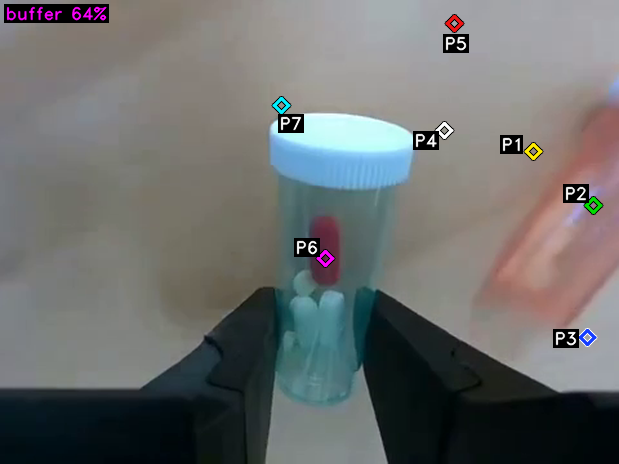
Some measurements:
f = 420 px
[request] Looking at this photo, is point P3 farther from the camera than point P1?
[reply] yes
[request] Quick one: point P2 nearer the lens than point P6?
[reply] no
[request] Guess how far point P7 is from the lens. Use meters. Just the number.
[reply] 0.105
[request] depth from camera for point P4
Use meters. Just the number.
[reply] 0.117
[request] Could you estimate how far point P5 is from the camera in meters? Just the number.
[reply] 0.107
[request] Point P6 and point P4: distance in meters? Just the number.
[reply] 0.057
